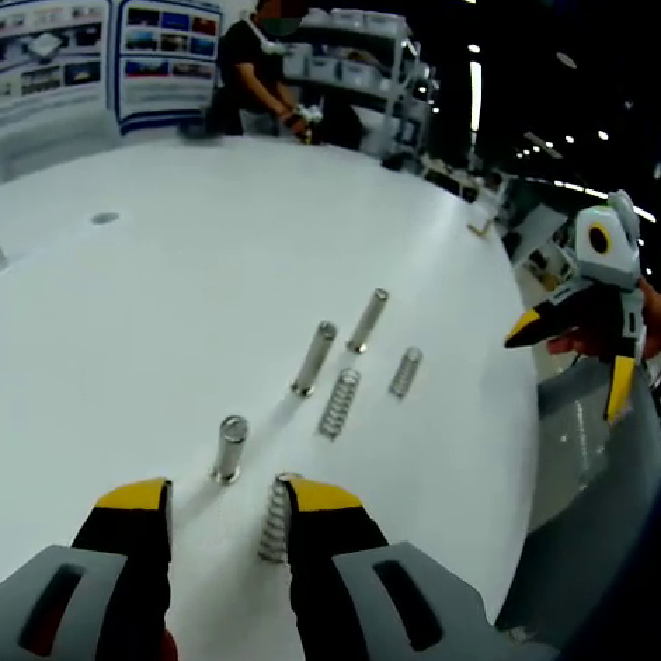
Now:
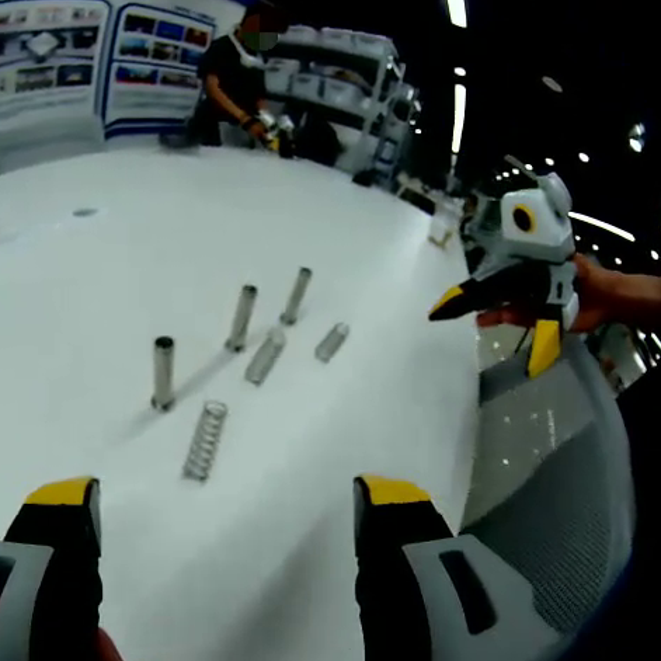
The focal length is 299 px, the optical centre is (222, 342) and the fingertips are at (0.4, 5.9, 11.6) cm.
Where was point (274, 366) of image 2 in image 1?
[349, 411]
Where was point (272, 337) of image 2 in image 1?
[344, 375]
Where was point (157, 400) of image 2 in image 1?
[220, 472]
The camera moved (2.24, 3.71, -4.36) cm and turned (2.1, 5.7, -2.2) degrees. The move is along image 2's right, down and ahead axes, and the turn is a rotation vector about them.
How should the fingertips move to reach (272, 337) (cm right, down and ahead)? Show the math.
Same point in image 1: (344, 375)
Lens distortion: small
With the camera's turn undone = (344, 375) rotated by (-2.1, -5.7, 2.2) degrees = (310, 389)
Parallax in y = 389 - 337 = 52 px
Pixels from centre = 389 - 342 = 47 px
Depth = (focal length · move down - pixels from centre · move ahead) / parallax = (299 · 3.71 - 47 · (-4.36)) / 52 = (1109.29 - (-204.92)) / 52 = 1314.21 / 52 = 25.3 cm
Right of the camera = (x - centre x) · depth / focal length = (272 - 222) · 25.3 / 299 = 4.2 cm
Down from the camera = (y - centre y) · depth / focal length = (337 - 342) · 25.3 / 299 = -0.4 cm
From the fingertips = (right, down, depth) - fingertips = (4.2, -0.4, 25.3) - (0.4, 5.9, 11.6) = (3.8, -6.3, 13.7) cm
Between the fingers? no
